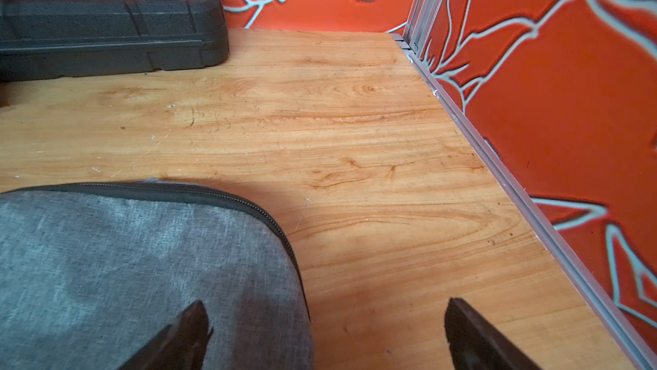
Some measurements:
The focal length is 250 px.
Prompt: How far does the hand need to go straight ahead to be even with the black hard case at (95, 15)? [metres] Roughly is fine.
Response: 0.21 m.

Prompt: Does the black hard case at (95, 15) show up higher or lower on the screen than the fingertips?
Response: Higher.

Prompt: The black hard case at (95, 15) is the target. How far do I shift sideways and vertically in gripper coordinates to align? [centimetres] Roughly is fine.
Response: Left: 21 cm and up: 10 cm.

